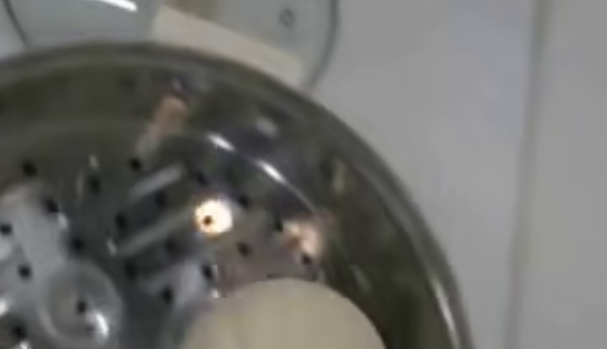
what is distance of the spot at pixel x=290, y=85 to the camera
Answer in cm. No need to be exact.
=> 32 cm.
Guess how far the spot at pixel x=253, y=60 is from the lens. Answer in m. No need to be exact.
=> 0.34 m.
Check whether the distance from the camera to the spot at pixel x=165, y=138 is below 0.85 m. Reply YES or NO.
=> YES.
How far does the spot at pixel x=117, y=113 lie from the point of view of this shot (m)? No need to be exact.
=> 0.35 m.
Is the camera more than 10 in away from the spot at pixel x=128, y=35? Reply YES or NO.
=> YES.
